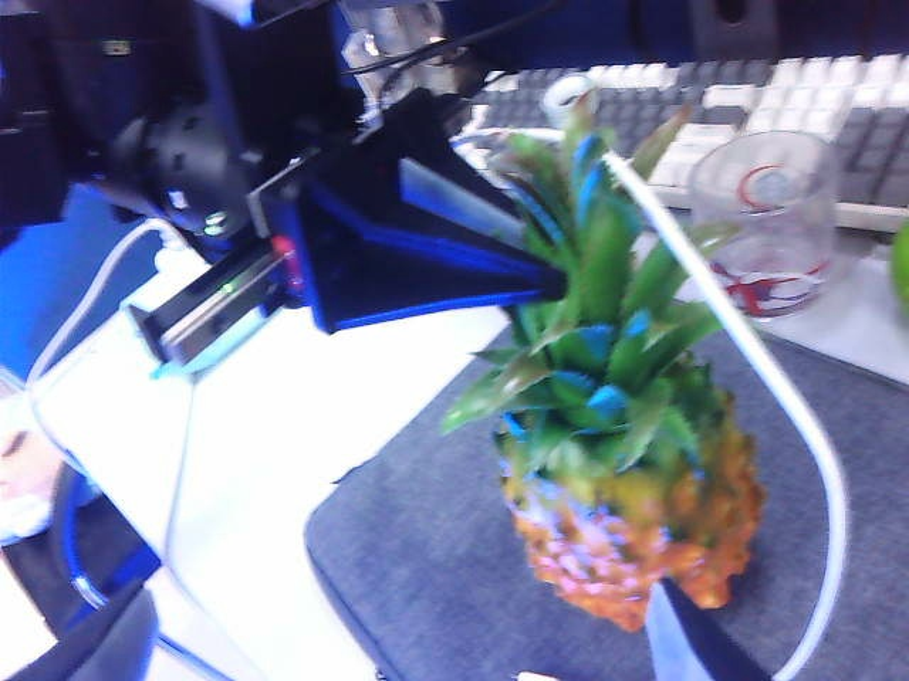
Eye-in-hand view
Input: Measure how far the pineapple at x=632, y=490 is from the gripper's fingertips.
Output: It measures 148 millimeters.
